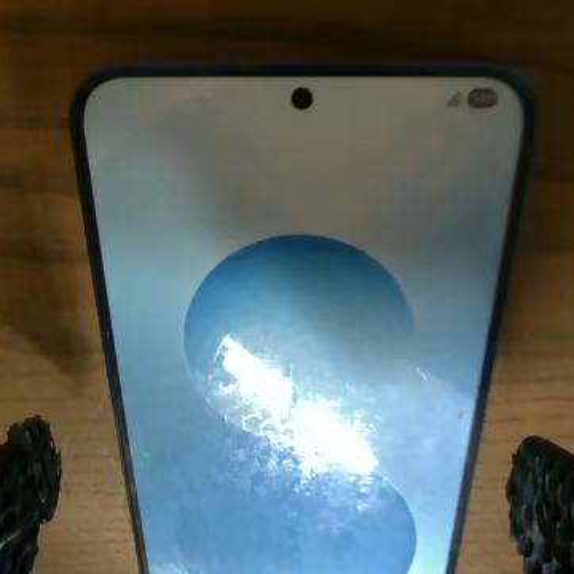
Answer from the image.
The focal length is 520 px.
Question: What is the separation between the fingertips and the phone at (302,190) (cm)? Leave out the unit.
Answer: 5.1

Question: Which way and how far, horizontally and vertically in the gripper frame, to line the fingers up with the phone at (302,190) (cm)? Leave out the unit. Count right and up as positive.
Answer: [0.4, 4.7]

